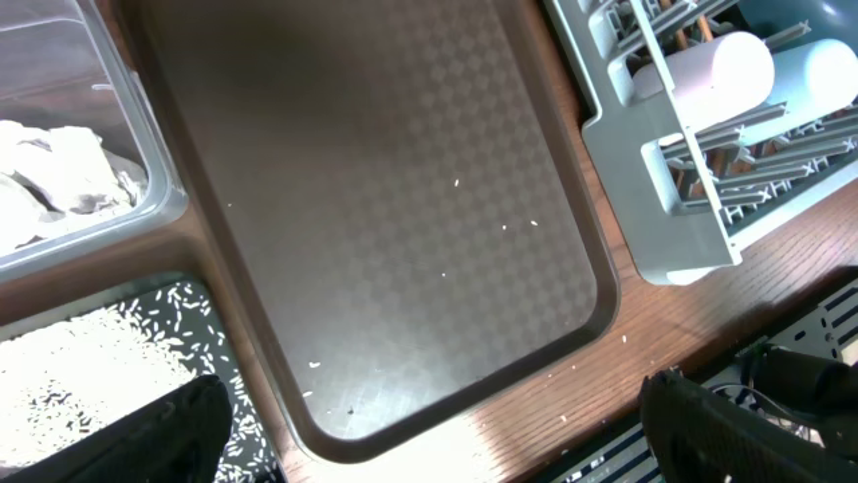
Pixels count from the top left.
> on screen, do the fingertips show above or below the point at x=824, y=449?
above
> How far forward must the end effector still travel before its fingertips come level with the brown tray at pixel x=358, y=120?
0.283m
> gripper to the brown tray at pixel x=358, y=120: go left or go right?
left
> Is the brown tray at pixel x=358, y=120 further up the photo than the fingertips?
yes
